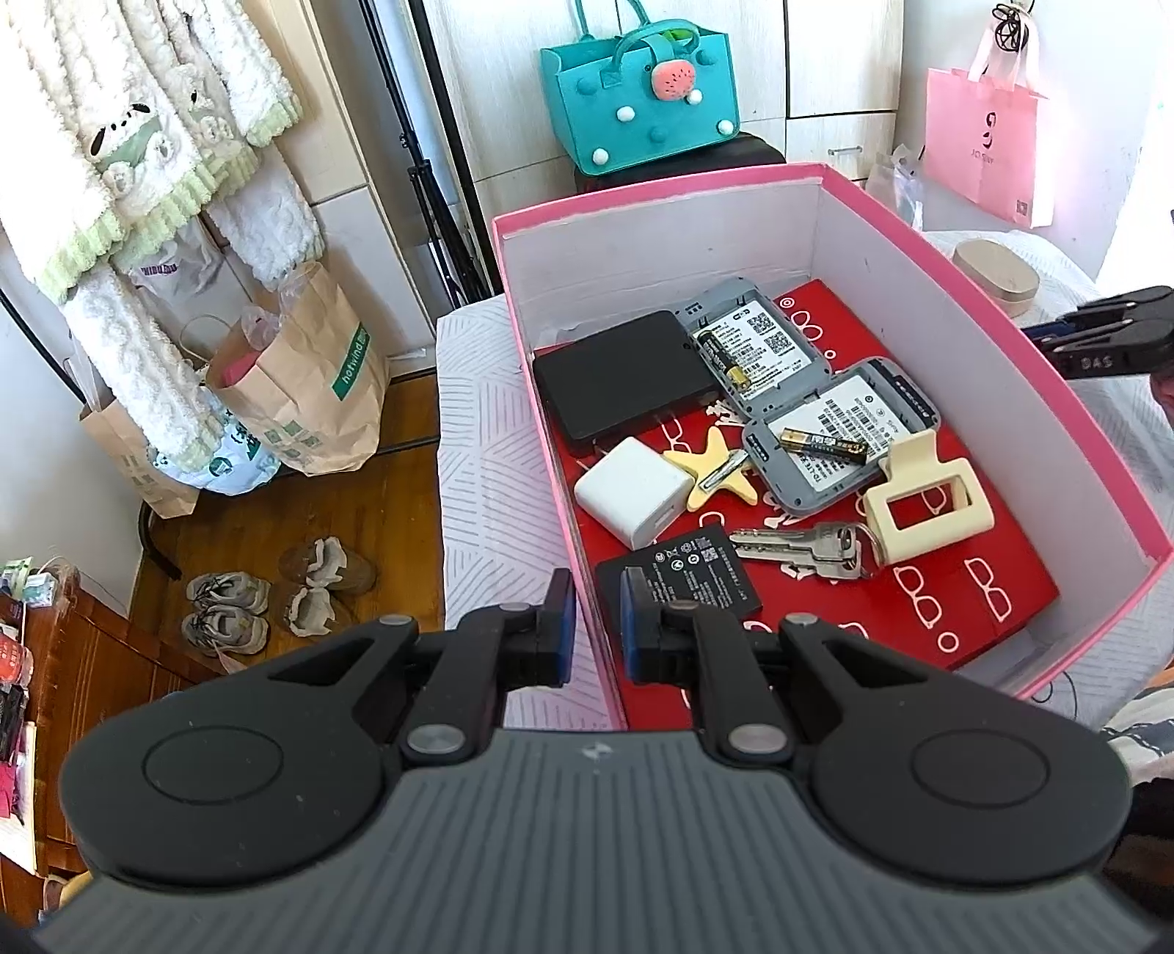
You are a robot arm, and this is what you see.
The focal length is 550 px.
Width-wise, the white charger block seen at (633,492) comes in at 4.4 cm.
